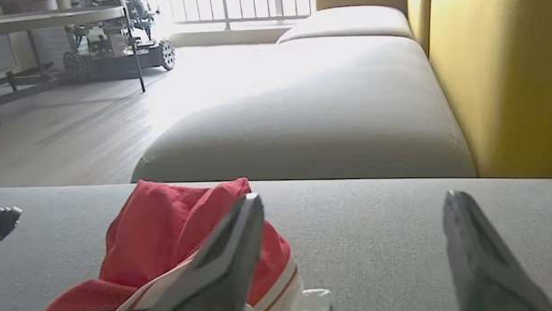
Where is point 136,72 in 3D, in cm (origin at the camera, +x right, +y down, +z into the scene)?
(-88.5, -53.4, 309.6)

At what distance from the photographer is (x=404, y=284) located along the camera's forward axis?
1.053ft

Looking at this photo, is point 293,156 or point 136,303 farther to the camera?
point 293,156

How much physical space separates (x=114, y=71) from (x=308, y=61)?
222.3 cm

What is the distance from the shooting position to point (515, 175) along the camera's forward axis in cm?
61.0

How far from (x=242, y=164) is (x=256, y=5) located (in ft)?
11.963

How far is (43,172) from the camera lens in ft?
5.761

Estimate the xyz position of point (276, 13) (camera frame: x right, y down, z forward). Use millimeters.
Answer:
(16, -1266, 4102)

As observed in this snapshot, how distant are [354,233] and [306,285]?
80 mm

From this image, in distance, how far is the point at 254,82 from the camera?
106.3 centimetres

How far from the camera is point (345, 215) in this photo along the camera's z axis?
428mm

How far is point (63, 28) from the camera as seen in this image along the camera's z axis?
11.028 feet

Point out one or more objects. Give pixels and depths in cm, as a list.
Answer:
- garment (164, 232): 32.9 cm

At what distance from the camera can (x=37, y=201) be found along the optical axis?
559 millimetres

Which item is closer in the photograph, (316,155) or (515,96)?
(515,96)

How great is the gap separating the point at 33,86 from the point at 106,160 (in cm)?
157.7

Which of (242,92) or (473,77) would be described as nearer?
(473,77)

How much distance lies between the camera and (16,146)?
6.707ft
